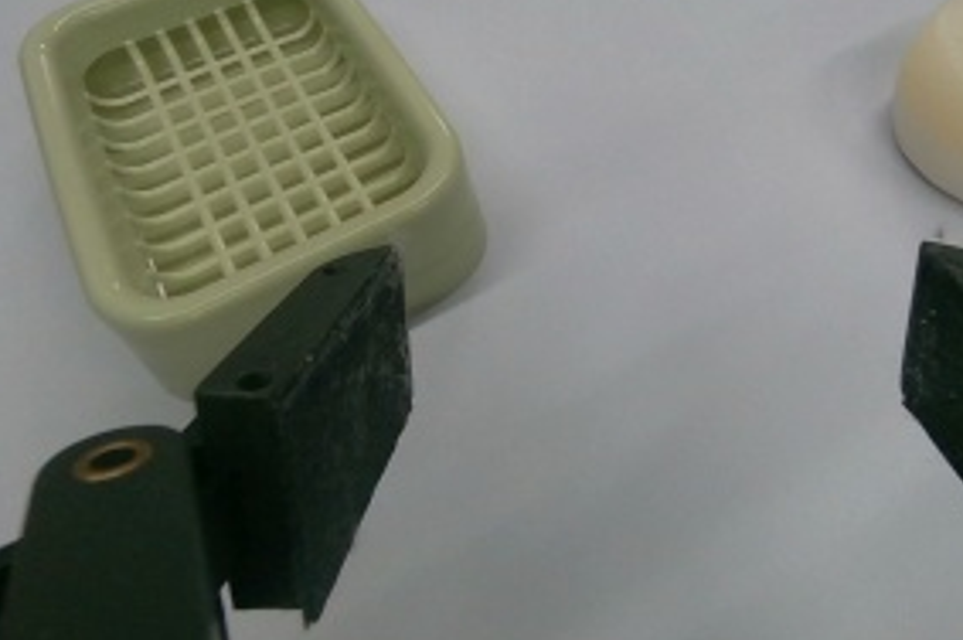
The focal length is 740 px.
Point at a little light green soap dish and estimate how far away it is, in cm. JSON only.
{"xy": [253, 151], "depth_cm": 19.1}
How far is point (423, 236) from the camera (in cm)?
16.6
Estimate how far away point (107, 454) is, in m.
0.066
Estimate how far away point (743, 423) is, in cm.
16.5
